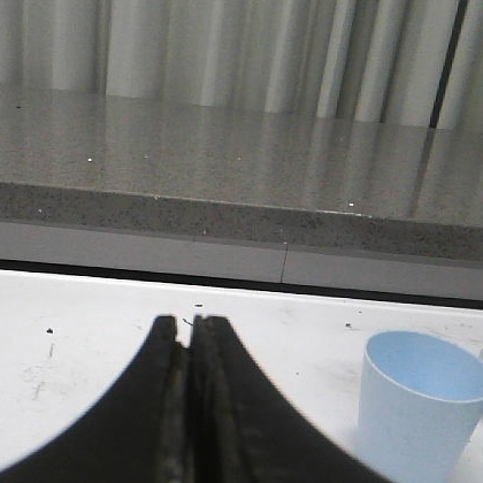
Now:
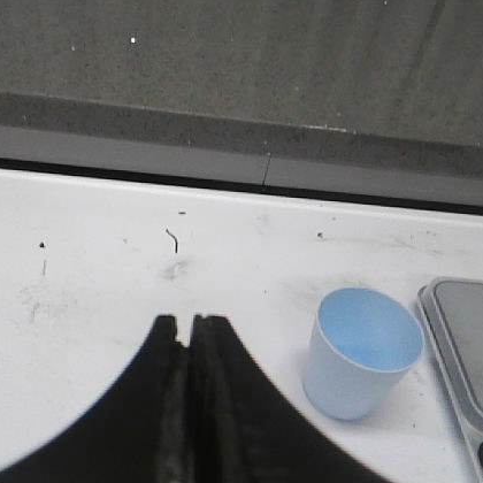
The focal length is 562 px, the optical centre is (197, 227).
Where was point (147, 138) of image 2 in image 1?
[162, 230]
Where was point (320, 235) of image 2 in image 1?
[348, 325]
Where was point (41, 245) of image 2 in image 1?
[49, 331]
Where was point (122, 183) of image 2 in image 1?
[135, 281]
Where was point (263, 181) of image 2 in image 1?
[281, 278]
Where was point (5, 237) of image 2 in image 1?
[10, 323]
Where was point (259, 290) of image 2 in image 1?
[290, 372]
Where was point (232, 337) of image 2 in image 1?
on the gripper
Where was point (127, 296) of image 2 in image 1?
hidden
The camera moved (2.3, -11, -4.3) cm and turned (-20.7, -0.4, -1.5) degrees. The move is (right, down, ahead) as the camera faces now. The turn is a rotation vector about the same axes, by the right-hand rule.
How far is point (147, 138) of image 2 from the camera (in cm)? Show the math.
Same point in image 1: (162, 230)
Lens distortion: small
With the camera's turn undone = (162, 230) rotated by (20.7, 0.4, 1.5) degrees = (166, 17)
Parallax in y = 17 − 138 = -121 px
Pixels from centre = 17 − 227 = -210 px
Depth = (focal length × move down − pixels from centre × move ahead) / parallax = (562 × (-11) − (-210) × (-4.3)) / (-121) = (-6182 − 903) / (-121) = -7085 / (-121) = 58.6 cm
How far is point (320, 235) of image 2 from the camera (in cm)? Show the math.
Same point in image 1: (348, 325)
Lens distortion: small
With the camera's turn undone = (348, 325) rotated by (20.7, 0.4, 1.5) degrees = (353, 124)
Parallax in y = 124 − 235 = -111 px
Pixels from centre = 124 − 227 = -103 px
Depth = (focal length × move down − pixels from centre × move ahead) / parallax = (562 × (-11) − (-103) × (-4.3)) / (-111) = (-6182 − 442.9) / (-111) = -6624.9 / (-111) = 59.7 cm
